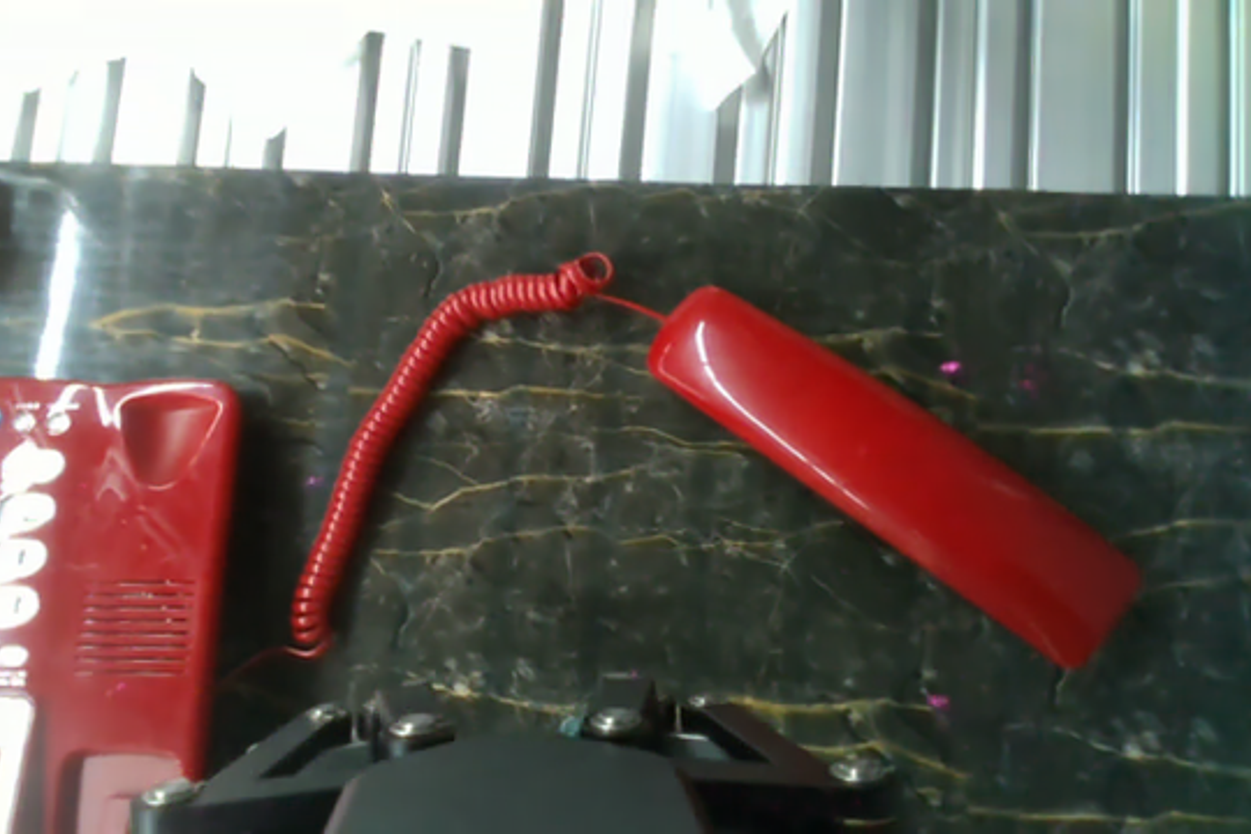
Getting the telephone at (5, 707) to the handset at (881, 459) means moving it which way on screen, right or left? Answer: right
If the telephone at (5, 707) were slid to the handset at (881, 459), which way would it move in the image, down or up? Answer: up
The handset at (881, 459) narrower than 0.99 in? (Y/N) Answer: N.
